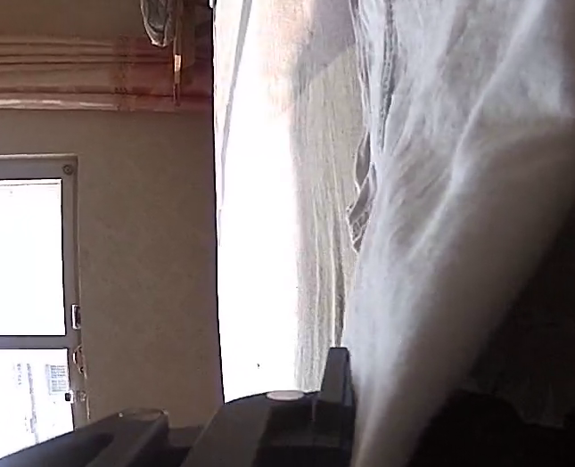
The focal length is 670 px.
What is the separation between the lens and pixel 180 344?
2.401 metres

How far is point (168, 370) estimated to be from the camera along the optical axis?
7.858 ft

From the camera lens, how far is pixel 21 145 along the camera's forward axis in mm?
2385

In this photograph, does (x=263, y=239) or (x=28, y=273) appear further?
(x=28, y=273)

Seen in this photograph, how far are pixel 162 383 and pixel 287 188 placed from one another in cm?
198.5

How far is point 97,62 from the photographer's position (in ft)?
7.526

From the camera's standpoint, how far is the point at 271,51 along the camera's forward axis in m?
0.624

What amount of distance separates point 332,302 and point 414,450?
32.1 centimetres

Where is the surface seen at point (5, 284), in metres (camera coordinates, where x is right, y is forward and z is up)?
(-1.122, 2.475, -0.208)

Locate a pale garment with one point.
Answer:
(484,7)

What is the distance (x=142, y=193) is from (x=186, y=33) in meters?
0.813

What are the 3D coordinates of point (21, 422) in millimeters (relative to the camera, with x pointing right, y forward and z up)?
(-1084, 2466, -762)

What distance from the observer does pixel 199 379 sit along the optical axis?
7.876 feet

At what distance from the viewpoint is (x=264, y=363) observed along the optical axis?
0.704 metres

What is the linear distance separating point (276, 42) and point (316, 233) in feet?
0.722

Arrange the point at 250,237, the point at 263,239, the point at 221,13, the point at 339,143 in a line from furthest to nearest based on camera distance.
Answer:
the point at 221,13 > the point at 250,237 > the point at 263,239 > the point at 339,143

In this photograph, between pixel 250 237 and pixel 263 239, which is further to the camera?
pixel 250 237

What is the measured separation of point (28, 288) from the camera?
2490 mm
